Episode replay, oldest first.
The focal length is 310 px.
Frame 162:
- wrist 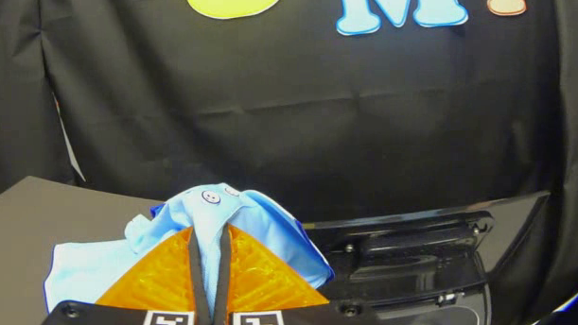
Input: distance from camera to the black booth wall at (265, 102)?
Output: 81.9cm
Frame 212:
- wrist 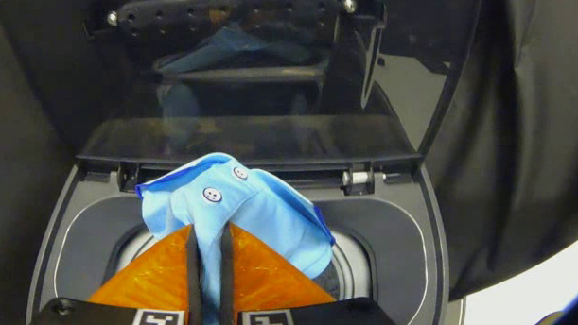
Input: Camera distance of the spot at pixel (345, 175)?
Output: 28.9cm
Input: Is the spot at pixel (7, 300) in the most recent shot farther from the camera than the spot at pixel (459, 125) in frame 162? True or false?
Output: False
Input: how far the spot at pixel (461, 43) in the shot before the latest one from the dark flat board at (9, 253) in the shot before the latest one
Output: 102.5cm
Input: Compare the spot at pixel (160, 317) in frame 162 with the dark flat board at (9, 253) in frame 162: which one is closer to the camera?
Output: The spot at pixel (160, 317) in frame 162
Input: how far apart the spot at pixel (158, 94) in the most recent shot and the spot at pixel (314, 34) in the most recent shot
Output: 13.1cm
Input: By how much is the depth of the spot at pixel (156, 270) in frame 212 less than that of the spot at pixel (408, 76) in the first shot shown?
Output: 64.9cm
